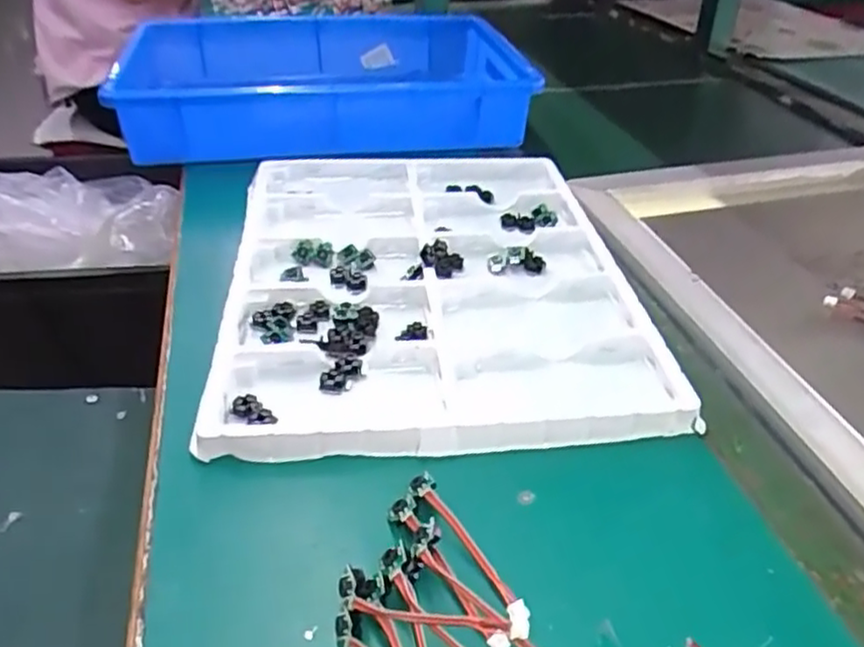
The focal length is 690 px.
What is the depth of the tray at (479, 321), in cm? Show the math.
Endpoints: (191, 432), (706, 425)
Actual span ≈ 39.5 cm
Span in the image = √((706 − 191)² + (432 − 425)²) = 515 px
Depth = focal length × actual span / span in the image = 690 × 39.5 / 515 = 52.9 cm
